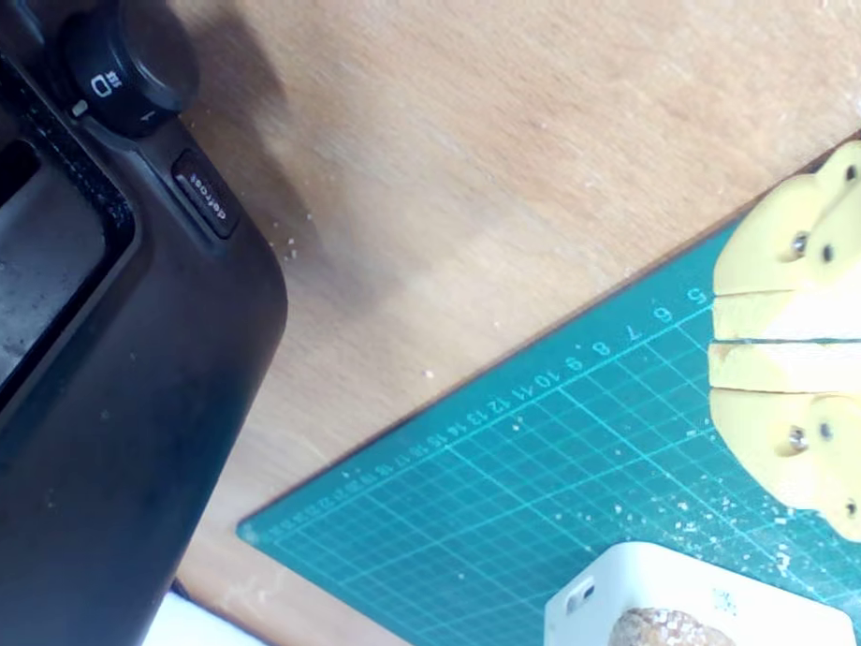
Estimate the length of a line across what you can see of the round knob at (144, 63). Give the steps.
Actual size ≈ 3.6 cm
Edges: (76, 85), (192, 48)
Size in the image = √((192 − 76)² + (85 − 48)²) = 122 px
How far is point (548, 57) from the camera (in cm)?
22.7
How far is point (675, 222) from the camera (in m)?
0.253
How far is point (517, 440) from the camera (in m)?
0.350
